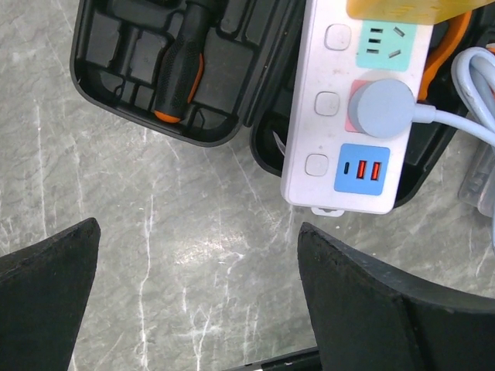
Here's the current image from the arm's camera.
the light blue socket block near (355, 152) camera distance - 9.0 inches
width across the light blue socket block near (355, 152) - 1.3 inches
